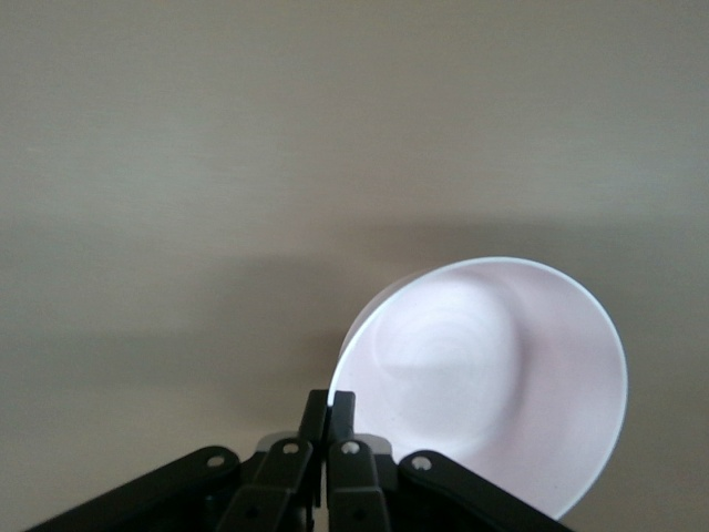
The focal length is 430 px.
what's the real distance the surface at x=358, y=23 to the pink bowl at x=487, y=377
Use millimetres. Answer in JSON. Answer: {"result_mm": 223}
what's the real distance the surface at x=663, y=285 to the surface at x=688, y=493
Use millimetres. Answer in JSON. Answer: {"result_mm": 162}
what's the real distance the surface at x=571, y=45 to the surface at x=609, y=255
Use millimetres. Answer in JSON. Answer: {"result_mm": 141}
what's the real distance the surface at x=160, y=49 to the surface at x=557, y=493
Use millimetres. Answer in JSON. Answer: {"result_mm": 318}
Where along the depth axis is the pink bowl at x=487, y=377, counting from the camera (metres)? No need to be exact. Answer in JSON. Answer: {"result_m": 0.21}
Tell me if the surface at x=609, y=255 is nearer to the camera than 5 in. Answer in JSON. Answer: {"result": false}
